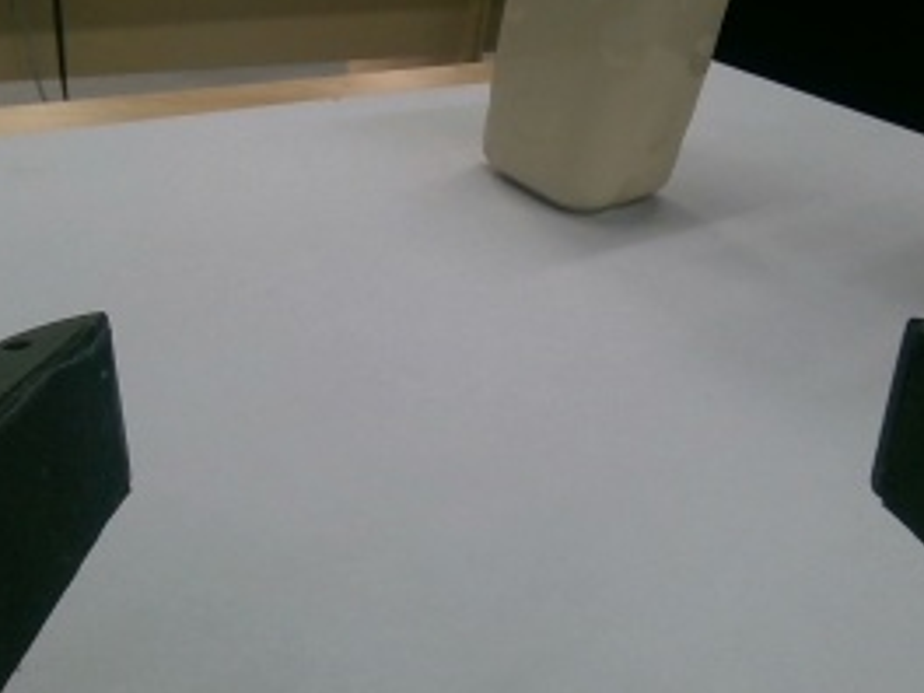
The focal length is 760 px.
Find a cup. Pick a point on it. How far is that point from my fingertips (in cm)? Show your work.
Where the fingertips would meet: at (488, 346), depth ~ 11.2 cm
Cup: at (603, 75), depth ~ 33.1 cm
Ahead = object depth - fingertip depth = 33.1 - 11.2 = 21.9 cm
Right of the fingertips ~ 7.0 cm
Down from the fingertips ~ -11.4 cm
Distance = sqrt(ahead**2 + right**2 + down**2) = sqrt(21.9**2 + 7.0**2 + (-11.4)**2) = 25.7 cm
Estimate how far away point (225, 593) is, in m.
0.179
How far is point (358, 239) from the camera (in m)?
0.326
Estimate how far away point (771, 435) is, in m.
0.251
